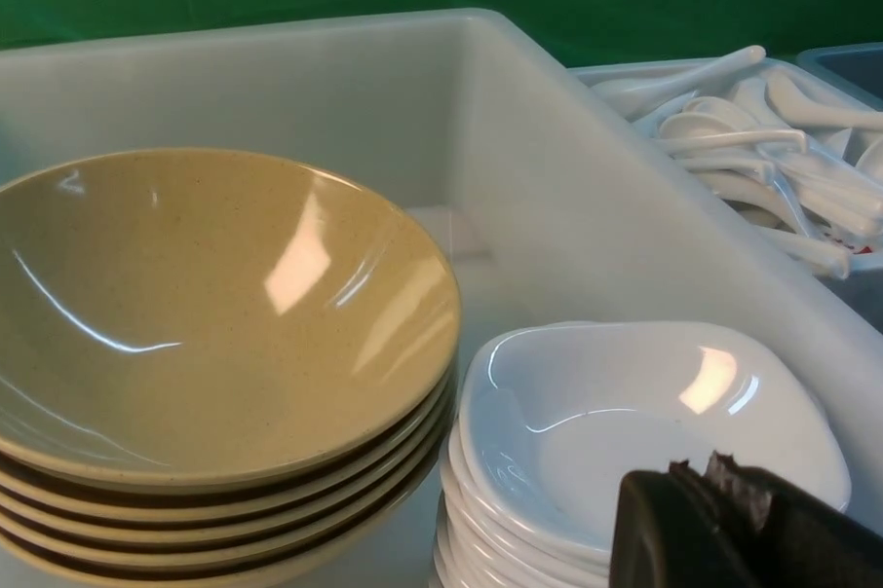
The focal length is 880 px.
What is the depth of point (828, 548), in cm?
9.4
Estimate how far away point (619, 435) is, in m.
0.35
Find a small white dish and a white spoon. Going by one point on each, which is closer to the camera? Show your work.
Small white dish: pixel (602, 400), depth ≈ 36.0 cm
White spoon: pixel (633, 93), depth ≈ 66.4 cm
Depths: 36.0 < 66.4
Answer: small white dish
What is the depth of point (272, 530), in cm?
31.1
